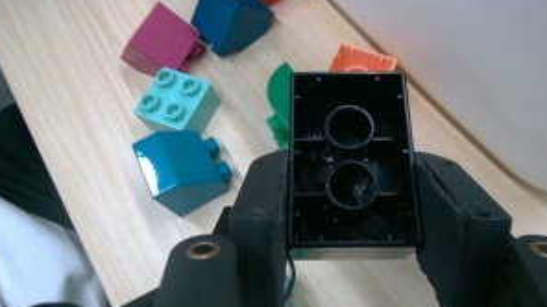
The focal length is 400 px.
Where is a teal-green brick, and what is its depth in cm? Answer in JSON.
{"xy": [178, 104], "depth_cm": 20.6}
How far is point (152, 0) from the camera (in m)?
0.270
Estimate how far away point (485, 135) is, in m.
0.186
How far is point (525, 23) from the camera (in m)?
0.124
